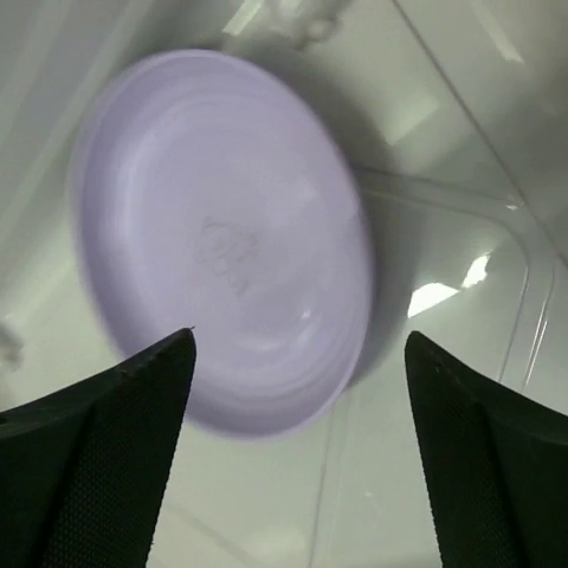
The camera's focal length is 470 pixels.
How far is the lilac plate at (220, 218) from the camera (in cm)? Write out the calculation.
Physical size ≈ 19.6 cm
Edge pixels: (162, 55), (287, 430)
Size in the image = √((287 - 162)² + (430 - 55)²) = 395 px
Depth = focal length · physical size / size in the image = 470 · 19.6 / 395 = 23.3 cm
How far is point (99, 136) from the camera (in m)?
0.255
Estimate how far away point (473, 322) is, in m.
0.196
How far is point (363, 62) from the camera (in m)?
0.193
